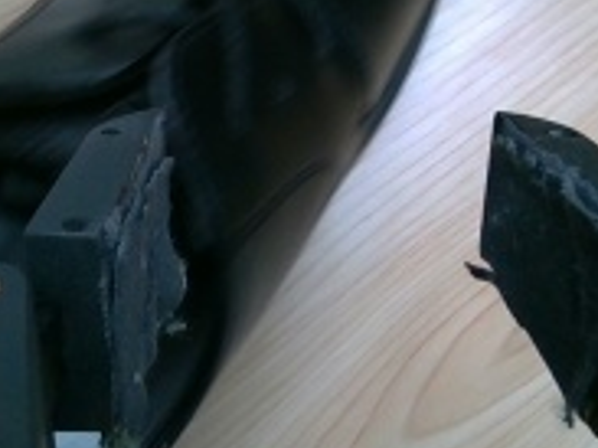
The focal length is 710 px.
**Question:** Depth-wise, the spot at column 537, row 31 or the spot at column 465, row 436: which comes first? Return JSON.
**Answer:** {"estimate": "spot at column 465, row 436"}

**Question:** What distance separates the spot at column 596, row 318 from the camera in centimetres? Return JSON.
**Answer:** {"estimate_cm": 8}

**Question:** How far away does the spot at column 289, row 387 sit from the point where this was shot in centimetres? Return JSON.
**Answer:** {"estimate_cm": 21}

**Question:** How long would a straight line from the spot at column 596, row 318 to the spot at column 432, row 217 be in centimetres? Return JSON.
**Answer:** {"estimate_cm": 15}

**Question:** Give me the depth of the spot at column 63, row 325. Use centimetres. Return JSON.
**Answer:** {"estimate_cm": 7}

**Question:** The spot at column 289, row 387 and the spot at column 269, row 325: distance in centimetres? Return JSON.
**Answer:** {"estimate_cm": 2}

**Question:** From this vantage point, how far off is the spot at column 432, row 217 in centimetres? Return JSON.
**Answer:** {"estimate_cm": 23}

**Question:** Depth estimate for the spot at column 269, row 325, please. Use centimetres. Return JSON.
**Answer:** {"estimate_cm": 21}

